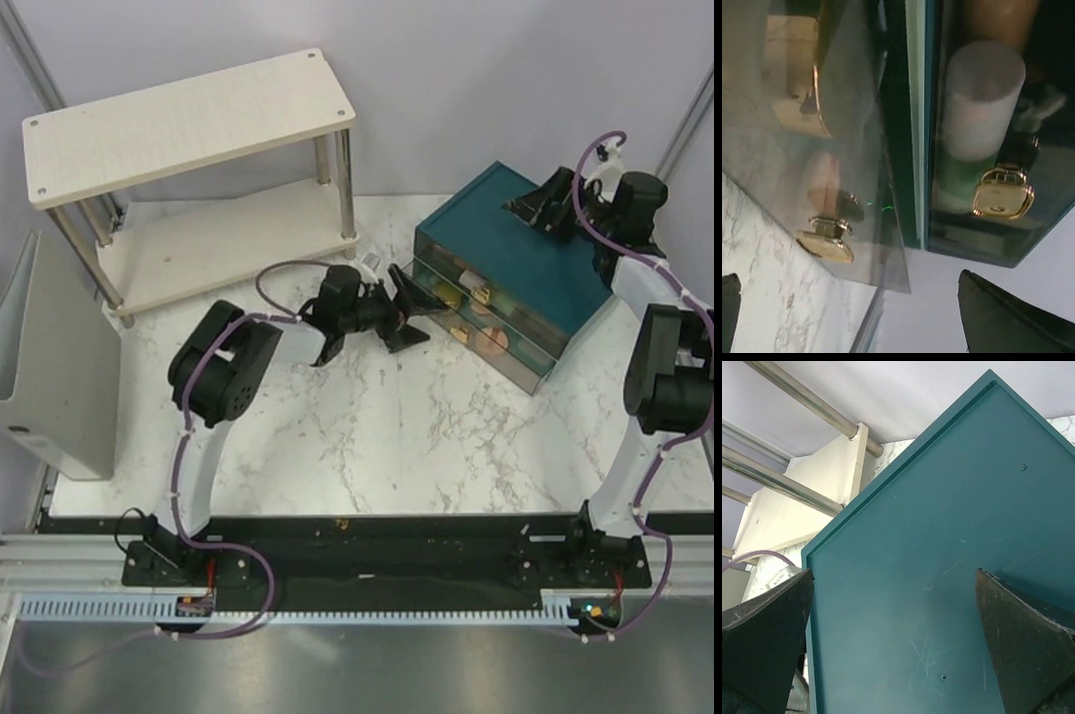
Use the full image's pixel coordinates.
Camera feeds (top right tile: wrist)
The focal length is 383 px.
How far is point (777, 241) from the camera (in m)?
0.24
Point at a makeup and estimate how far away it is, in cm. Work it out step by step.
Location: (982, 91)
Edges: (945, 97), (1015, 106)
Span in pixels = sqrt((1015 - 945)^2 + (106 - 97)^2) = 71 px
Real span ≈ 2.6 cm
Distance = focal length * real span / span in pixels = 383 * 2.6 / 71 = 14.0 cm
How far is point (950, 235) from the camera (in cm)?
28.9
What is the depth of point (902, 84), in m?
0.15
